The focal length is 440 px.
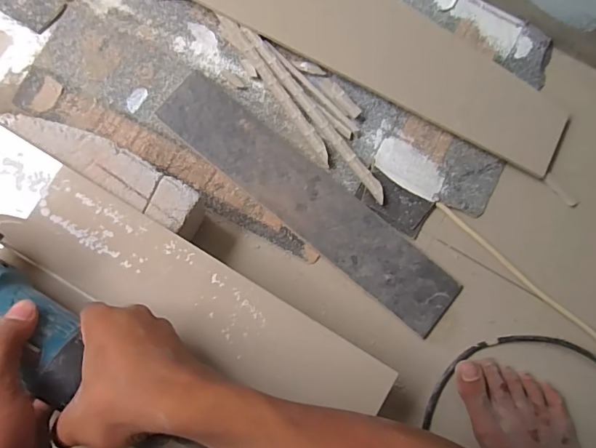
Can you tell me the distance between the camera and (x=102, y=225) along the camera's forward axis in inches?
16.26

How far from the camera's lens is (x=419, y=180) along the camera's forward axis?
1.666 feet

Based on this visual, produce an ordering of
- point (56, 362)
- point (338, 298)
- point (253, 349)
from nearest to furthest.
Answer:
point (56, 362)
point (253, 349)
point (338, 298)

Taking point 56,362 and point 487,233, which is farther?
point 487,233

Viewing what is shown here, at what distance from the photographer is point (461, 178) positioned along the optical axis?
51.6 centimetres

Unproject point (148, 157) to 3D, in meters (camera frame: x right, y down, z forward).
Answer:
(-0.171, -0.076, 0.499)

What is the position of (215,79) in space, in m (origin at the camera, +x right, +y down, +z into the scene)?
(-0.097, -0.170, 0.516)

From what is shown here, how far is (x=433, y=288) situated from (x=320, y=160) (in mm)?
195

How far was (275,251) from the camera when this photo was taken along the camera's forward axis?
0.499 metres

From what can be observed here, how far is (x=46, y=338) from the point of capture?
32.5cm

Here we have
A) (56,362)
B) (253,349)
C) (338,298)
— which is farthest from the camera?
(338,298)

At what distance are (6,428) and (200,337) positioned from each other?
158 mm

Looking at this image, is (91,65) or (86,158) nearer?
(86,158)

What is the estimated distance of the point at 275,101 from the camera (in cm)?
51.4

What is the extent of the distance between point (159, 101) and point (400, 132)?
0.285 metres

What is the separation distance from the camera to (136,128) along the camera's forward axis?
50.7 cm

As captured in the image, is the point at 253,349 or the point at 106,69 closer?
the point at 253,349

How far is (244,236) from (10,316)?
0.240m

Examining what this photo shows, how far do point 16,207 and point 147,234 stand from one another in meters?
0.126

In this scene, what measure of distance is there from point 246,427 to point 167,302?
0.169 meters

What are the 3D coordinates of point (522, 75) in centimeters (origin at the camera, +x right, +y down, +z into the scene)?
(27.2, -18.0, 53.0)

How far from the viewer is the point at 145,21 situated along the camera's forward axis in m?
0.522

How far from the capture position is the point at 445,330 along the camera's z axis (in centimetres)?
49.6
